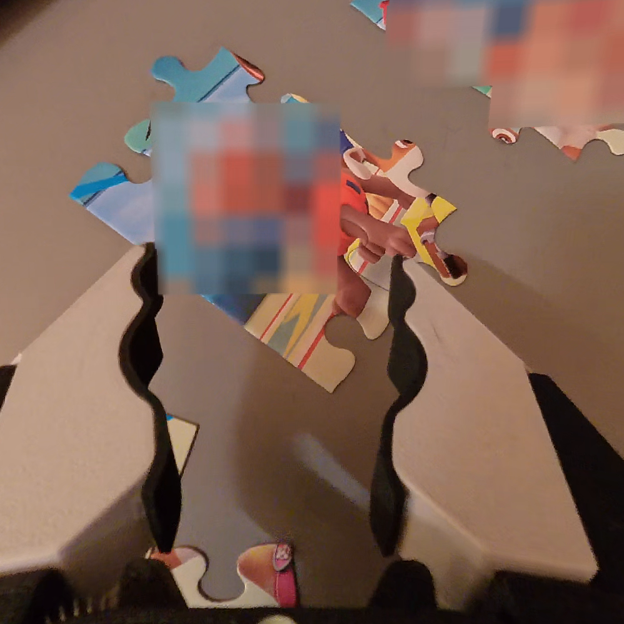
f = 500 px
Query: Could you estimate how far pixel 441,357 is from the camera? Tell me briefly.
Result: The camera is separated from pixel 441,357 by 3.8 inches.
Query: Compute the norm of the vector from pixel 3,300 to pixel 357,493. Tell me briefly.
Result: Taking depth into account, pixel 3,300 and pixel 357,493 are 5.4 inches apart.
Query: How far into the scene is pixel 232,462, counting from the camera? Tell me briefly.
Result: The estimated depth of pixel 232,462 from the camera is 6.5 inches.
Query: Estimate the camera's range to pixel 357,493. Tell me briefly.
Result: From the lens, pixel 357,493 is about 6.6 inches away.
